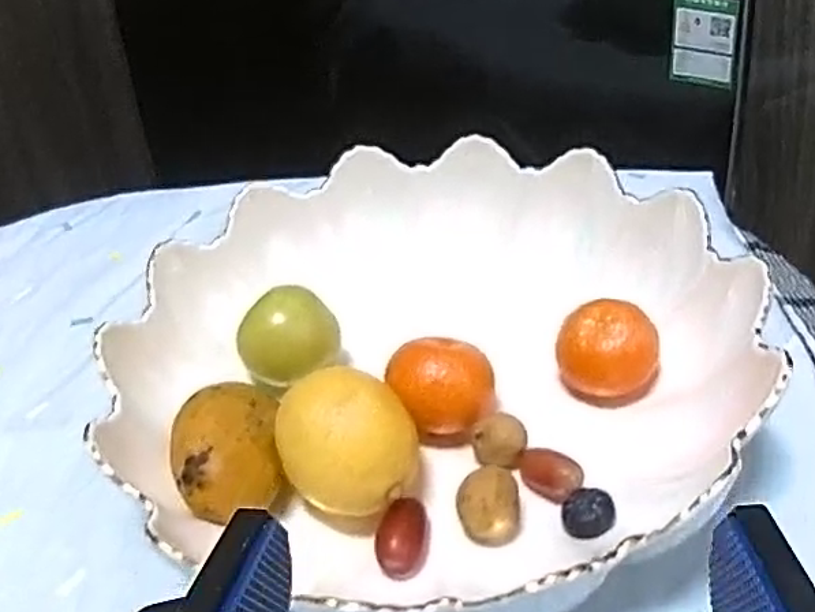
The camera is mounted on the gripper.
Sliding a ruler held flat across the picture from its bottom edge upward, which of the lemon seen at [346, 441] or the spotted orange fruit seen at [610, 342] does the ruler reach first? the lemon
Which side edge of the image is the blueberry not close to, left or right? left
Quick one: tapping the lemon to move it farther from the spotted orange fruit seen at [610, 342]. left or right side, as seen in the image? right
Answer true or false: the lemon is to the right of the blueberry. false
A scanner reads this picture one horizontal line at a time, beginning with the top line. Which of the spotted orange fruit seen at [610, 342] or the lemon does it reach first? the spotted orange fruit
